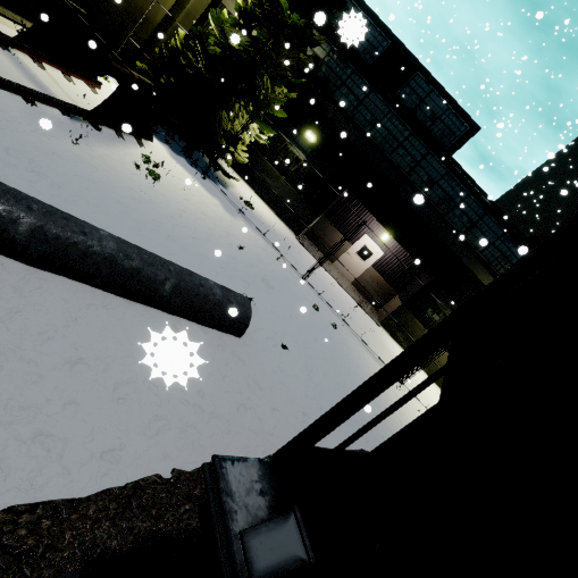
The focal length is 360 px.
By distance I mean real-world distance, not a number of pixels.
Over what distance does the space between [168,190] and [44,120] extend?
16.1 feet

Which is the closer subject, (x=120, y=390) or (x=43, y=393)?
(x=43, y=393)

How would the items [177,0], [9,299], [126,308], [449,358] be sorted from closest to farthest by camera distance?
1. [449,358]
2. [9,299]
3. [126,308]
4. [177,0]

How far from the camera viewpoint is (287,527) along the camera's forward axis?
2232mm

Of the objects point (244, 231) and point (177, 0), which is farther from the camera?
point (177, 0)

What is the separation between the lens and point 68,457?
342 centimetres

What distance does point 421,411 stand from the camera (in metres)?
13.1

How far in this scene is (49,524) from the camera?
2.97 meters

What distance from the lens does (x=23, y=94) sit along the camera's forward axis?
702 centimetres

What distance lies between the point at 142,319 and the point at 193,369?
4728 mm

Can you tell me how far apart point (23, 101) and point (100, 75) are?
62.1 inches

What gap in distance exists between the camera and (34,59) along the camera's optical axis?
8.66 meters

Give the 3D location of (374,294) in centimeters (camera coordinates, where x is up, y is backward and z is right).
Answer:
(-30, -2015, 479)

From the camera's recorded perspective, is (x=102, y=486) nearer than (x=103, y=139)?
Yes

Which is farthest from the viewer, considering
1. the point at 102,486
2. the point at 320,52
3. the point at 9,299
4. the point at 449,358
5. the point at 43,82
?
the point at 320,52

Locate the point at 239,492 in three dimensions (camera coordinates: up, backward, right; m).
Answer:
(-1.30, -2.41, -0.31)

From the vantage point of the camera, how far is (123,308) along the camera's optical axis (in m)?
5.29

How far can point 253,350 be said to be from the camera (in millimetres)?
7216

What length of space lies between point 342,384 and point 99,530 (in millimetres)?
6888

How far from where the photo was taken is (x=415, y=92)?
18.5 m

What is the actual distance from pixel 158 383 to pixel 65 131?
6050mm

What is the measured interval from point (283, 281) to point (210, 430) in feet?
23.4

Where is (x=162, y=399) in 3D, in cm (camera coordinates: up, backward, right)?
(-137, -469, -157)
